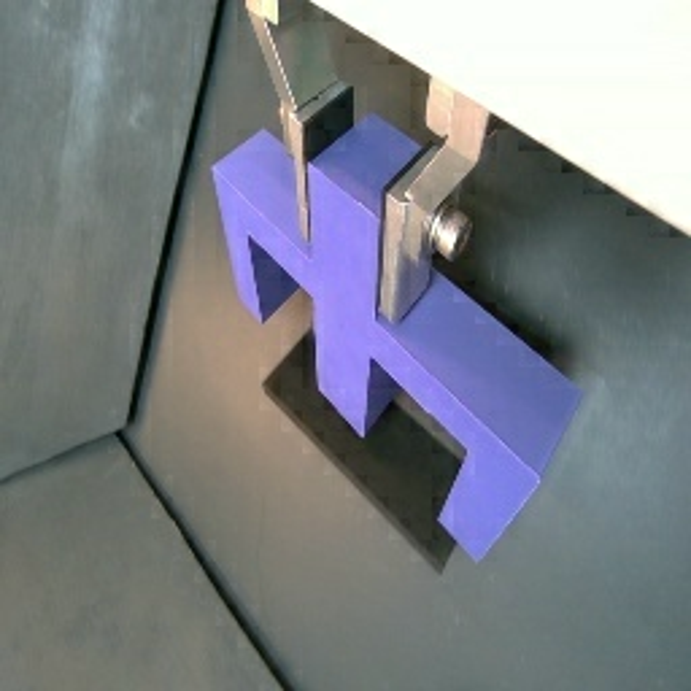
Work out how far the point at column 311, row 98 is from the point at column 530, row 560.
(1) 18 cm
(2) 33 cm
1
From where this photo was taken, how far away is the point at column 530, row 560?
(1) 20 cm
(2) 35 cm
(3) 12 cm
(4) 7 cm
1
Of the two, the point at column 198, row 257 and the point at column 686, row 489, which one is farther back?
(1) the point at column 686, row 489
(2) the point at column 198, row 257
2
